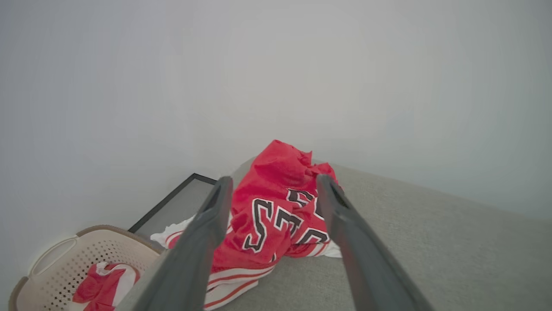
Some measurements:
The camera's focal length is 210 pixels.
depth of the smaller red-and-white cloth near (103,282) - 547 mm
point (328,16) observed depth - 447 mm
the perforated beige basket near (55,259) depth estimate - 487 mm
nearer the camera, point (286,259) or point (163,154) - point (286,259)
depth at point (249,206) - 237 mm
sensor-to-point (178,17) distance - 575 mm
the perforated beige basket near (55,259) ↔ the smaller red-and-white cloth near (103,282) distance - 131 mm
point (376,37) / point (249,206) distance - 428 mm
